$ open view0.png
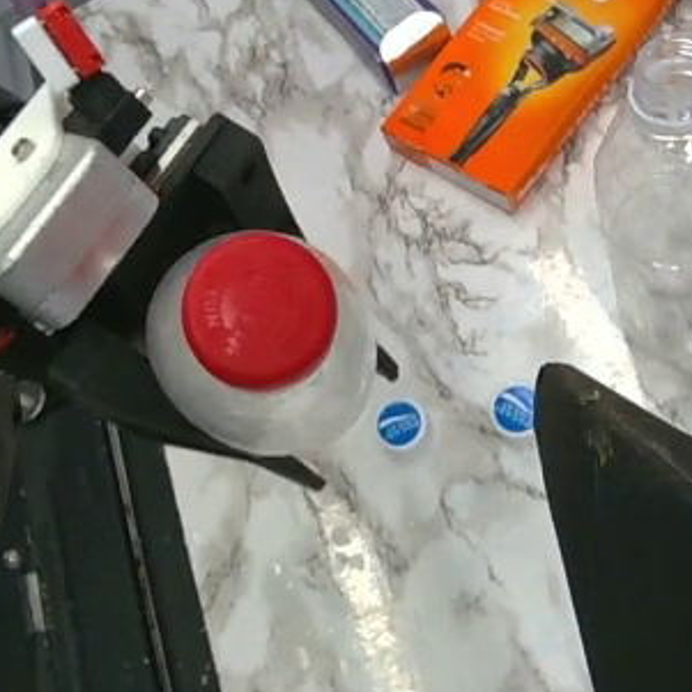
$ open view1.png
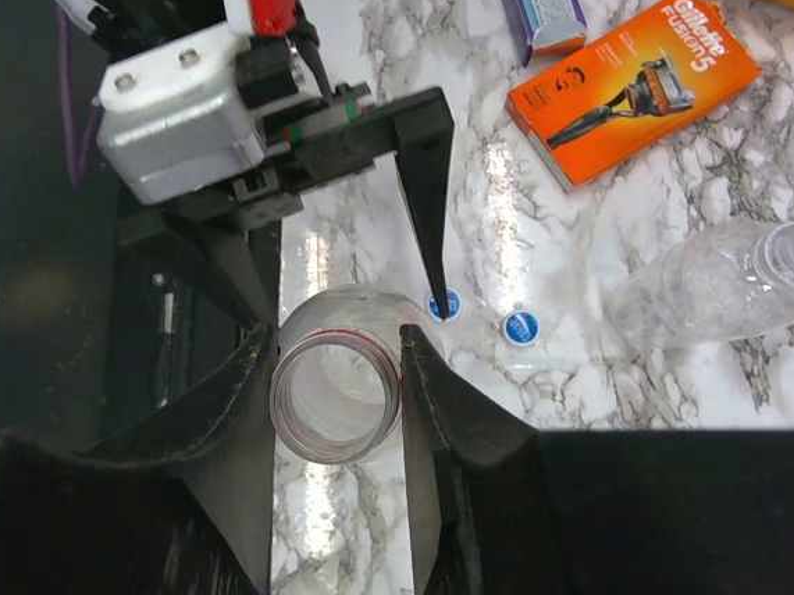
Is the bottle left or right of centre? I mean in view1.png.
Right.
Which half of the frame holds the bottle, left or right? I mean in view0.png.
Right.
